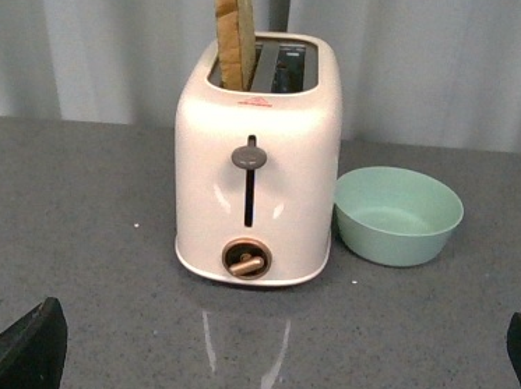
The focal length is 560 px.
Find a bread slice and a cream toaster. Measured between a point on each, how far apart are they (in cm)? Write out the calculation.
Bread slice: pixel (235, 21), depth ≈ 41.2 cm
Cream toaster: pixel (256, 151), depth ≈ 37.4 cm
Offset across the image ≈ 10.1 cm
Depth offset = 41.2 - 37.4 = 3.8 cm
Total distance = sqrt(offset across the image^2 + depth offset^2) = sqrt(10.1^2 + 3.8^2) = 10.8 cm
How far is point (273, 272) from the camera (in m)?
0.44
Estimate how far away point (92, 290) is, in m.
0.47
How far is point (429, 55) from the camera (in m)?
0.65
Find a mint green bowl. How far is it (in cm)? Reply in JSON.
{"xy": [398, 216], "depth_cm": 56.5}
